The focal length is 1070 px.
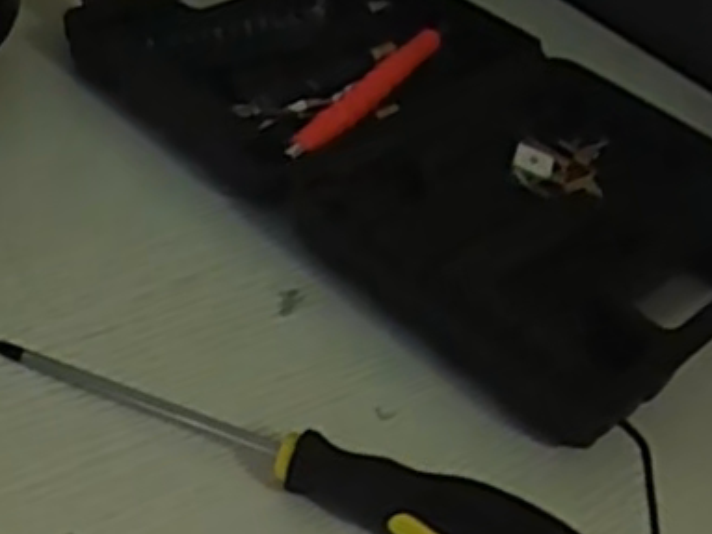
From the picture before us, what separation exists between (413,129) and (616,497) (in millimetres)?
210

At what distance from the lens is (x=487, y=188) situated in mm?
530

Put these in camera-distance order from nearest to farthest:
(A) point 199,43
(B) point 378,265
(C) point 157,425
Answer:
(C) point 157,425 < (B) point 378,265 < (A) point 199,43

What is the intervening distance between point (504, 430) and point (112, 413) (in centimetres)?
15.0

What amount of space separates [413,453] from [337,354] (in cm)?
5.1

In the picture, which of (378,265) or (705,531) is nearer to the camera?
(705,531)

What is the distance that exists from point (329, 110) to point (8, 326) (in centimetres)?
19.5

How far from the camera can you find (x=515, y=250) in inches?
18.71

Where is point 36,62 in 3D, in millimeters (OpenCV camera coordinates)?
(-169, -108, 550)

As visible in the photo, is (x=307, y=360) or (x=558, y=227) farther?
(x=558, y=227)

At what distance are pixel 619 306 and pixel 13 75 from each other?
1.037ft

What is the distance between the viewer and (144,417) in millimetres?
398

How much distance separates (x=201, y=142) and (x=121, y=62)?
0.07 meters

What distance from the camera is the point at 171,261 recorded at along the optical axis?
1.513ft

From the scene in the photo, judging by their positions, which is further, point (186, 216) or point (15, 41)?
point (15, 41)

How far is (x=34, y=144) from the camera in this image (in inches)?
19.74

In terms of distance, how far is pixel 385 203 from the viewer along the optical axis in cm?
49.0

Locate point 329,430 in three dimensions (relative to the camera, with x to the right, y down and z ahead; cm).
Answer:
(-1.0, 6.2, 41.0)

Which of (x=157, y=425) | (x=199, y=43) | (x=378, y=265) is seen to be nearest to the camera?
(x=157, y=425)

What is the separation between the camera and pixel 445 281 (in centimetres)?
45.2

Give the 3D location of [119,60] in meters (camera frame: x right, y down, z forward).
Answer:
(-0.120, -0.106, 0.537)

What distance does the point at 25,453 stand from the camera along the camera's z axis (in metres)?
0.37

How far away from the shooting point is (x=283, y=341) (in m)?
0.44
